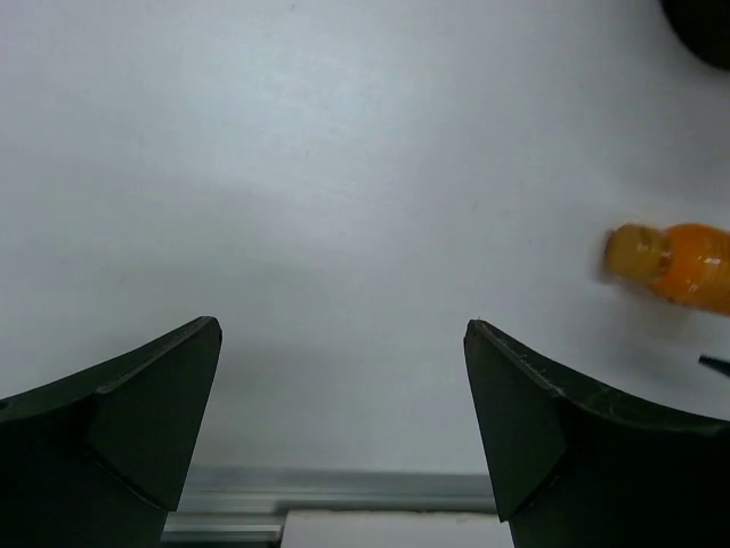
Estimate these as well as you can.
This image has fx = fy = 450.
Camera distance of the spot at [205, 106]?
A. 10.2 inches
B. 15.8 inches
A

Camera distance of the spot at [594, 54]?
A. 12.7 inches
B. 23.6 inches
A

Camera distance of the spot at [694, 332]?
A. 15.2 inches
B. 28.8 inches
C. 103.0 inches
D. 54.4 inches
A

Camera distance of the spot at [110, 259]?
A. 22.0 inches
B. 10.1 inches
B

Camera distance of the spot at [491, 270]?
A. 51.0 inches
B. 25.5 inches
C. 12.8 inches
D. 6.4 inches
C

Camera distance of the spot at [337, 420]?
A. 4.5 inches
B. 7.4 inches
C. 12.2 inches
C

